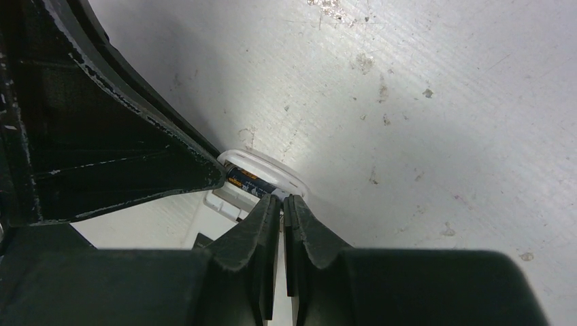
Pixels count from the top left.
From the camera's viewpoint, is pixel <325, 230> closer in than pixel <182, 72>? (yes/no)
Yes.
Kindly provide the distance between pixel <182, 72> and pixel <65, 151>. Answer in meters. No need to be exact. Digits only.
0.08
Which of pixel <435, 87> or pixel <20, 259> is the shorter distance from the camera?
pixel <435, 87>
